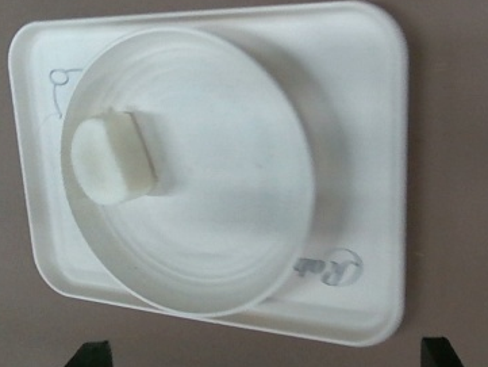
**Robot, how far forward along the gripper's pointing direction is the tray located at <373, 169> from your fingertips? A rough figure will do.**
~17 centimeters

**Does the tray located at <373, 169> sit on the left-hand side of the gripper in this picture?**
nope

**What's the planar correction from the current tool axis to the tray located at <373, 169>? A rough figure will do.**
6 centimeters right, then 3 centimeters up

